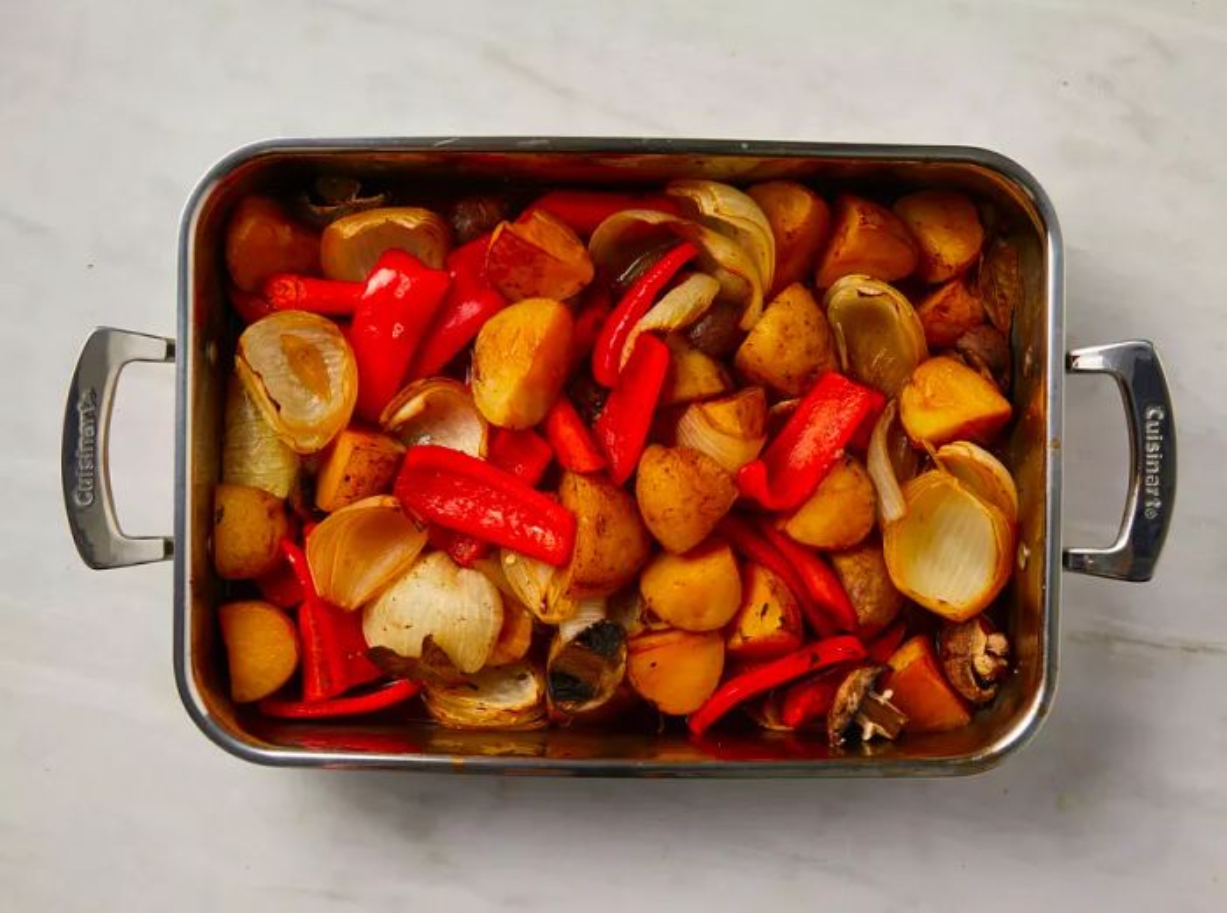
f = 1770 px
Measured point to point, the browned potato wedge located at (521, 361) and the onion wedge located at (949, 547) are 8 inches apart.
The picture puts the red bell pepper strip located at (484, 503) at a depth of 32 inches.
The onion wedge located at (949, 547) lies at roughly 32 inches from the camera.
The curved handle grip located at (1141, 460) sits 30 inches from the camera.
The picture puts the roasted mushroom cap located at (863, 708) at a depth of 31 inches.
